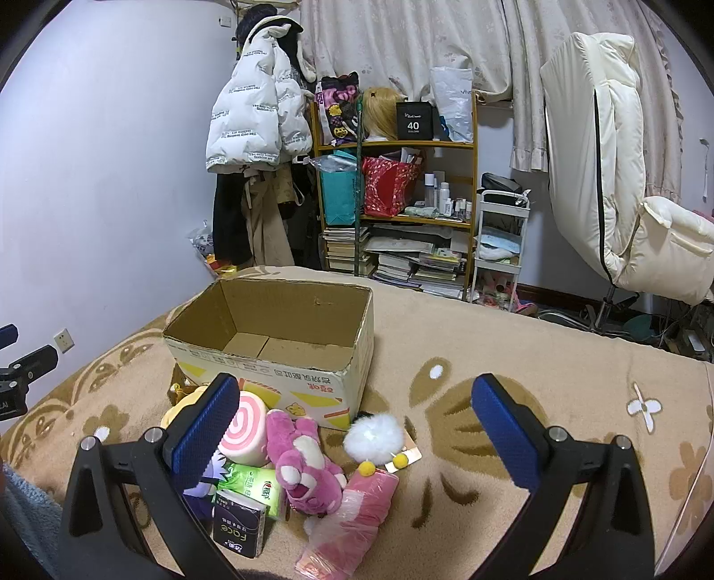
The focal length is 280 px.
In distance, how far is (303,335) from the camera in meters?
0.42

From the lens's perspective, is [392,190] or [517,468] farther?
[392,190]

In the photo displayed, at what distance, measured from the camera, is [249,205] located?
115.1 centimetres

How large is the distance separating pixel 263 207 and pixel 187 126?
0.66 m

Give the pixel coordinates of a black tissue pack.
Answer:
(238, 528)

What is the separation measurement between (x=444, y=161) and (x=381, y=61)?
1.947 ft

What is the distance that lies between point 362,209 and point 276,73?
2.473 feet

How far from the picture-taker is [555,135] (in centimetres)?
66.3

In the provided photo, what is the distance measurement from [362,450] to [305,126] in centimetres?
117.6

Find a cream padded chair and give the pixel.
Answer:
(624, 200)

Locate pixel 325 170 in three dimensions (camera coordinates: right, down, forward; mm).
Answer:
(-128, -522, 1058)

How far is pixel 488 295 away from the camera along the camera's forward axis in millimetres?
1166

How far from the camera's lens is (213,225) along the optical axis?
1162 millimetres

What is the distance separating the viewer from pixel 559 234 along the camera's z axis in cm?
103.8

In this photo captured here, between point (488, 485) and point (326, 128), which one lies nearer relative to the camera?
point (488, 485)

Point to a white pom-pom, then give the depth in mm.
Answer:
(374, 437), 245 mm

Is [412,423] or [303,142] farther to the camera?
[303,142]

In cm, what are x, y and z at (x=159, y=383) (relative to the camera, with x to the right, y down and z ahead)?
(-31.8, 14.3, 34.8)

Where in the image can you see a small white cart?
(500, 250)

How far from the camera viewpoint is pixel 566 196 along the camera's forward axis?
0.63 m

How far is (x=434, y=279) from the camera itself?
1.20m

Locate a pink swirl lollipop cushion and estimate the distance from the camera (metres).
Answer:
(243,430), 0.243 metres

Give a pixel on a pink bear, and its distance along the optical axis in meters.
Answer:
(303, 464), 0.217 meters
